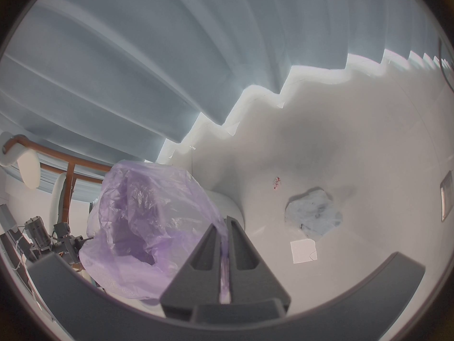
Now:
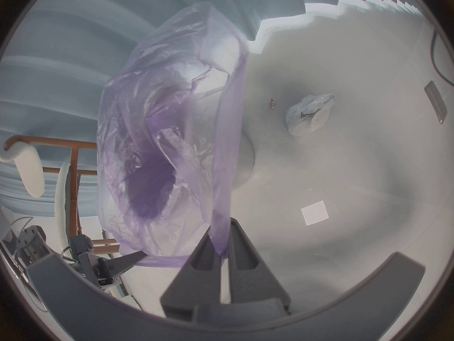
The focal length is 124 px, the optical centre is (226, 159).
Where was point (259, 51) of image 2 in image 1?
[281, 104]
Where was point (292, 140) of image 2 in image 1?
[285, 232]
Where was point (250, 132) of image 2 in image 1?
[246, 206]
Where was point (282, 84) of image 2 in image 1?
[295, 163]
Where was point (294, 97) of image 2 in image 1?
[304, 184]
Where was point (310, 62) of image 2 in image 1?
[334, 142]
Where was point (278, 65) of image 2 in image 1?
[298, 134]
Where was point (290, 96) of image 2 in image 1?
[300, 182]
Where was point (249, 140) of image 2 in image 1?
[244, 215]
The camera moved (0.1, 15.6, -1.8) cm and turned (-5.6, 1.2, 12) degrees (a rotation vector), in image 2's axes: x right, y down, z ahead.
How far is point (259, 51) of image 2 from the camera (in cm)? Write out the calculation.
Same point in image 1: (281, 104)
Lens distortion: too large to triangulate
Depth by eye ≈ 34.7 cm
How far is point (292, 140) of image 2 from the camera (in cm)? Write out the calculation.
Same point in image 1: (285, 232)
Lens distortion: too large to triangulate
Depth by eye ≈ 27.6 cm
